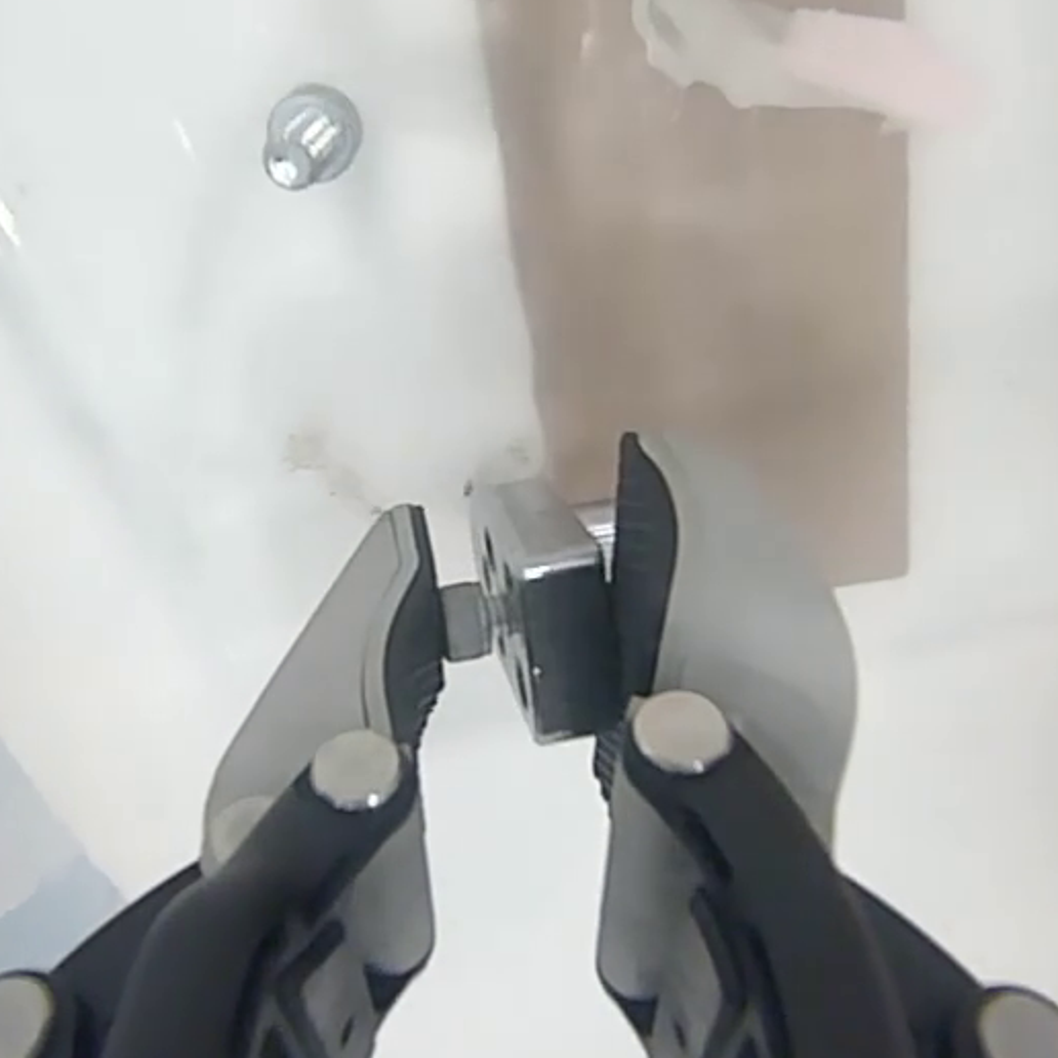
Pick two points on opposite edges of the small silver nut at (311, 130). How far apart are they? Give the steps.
Physical span ≈ 1.4 cm
Opposite edges: (311, 85), (311, 185)
Span in the image = 185 - 85 = 100 px
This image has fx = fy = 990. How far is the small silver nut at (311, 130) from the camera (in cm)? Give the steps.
Depth = focal length · physical span / span in the image = 990 · 1.4 / 100 = 13.9 cm
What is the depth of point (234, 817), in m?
0.085
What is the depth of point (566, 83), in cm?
13.9
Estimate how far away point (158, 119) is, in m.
0.141
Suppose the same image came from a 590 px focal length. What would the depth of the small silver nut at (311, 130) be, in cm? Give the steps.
Depth = focal length · physical span / span in the image = 590 · 1.4 / 100 = 8.3 cm
